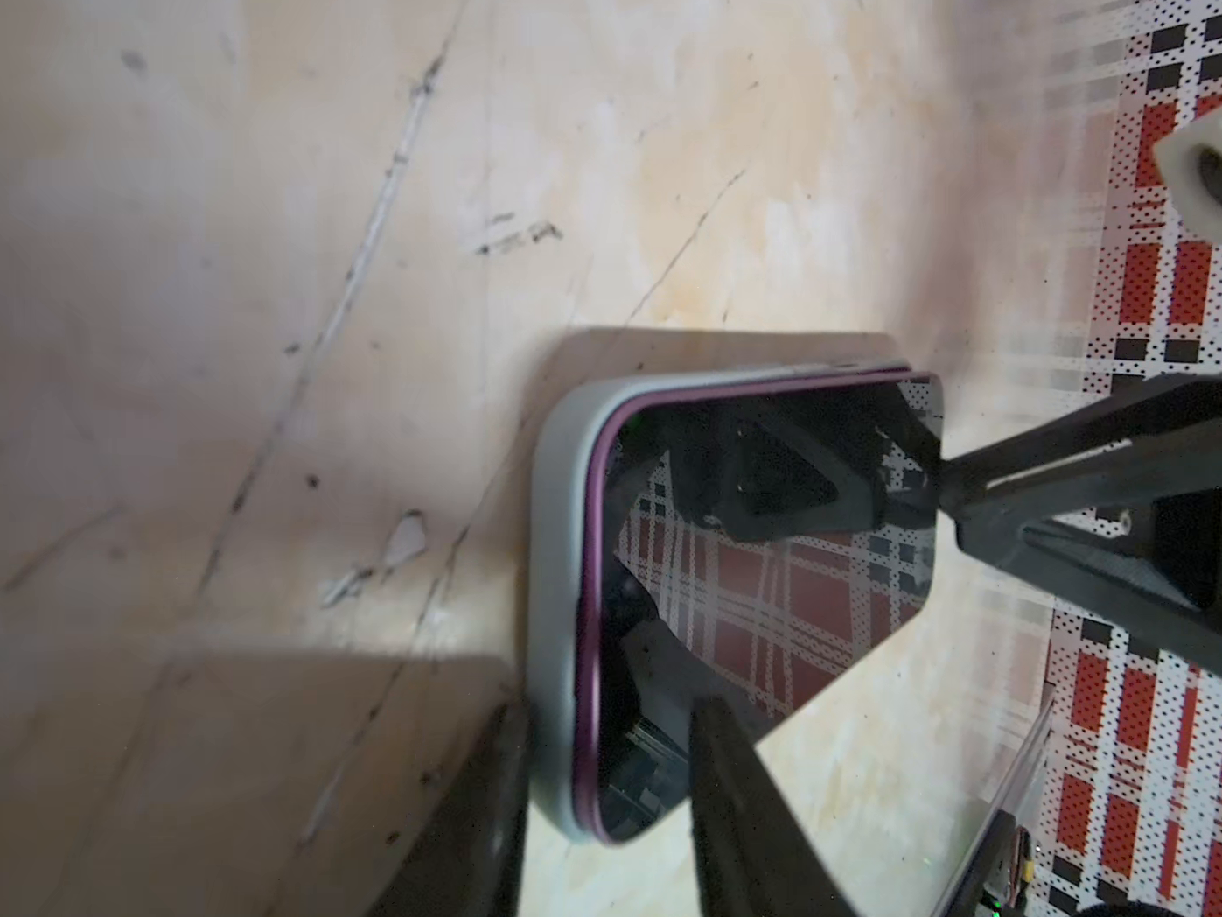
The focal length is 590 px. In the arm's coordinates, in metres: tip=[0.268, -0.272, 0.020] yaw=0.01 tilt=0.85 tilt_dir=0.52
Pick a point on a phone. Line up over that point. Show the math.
Phone: at (733, 496)
Spot straight below the gripper: (605, 739)
Error right in the image ~ 0.034 m
Error up in the image ~ 0.031 m
Image right, in the arm's axes = (cos(yaw), sin(yaw)) = (cos(0.01), sin(0.01)) = (1.000, 0.010)
Image up, in the arm's axes = (-sin(yaw), cos(yaw)) = (-0.010, 1.000)
Move = error right * image right + error up * image up = 0.034 * (1.000, 0.010) + 0.031 * (-0.010, 1.000) = (0.034, 0.031) m
Target = tip + move = (0.268, -0.272) + (0.034, 0.031) = (0.302, -0.241) m
Length of the move = sqrt(0.034**2 + 0.031**2) = 0.046 m
Lined up before moving (within 0.02 m)? 0.046 >= 0.02, so no
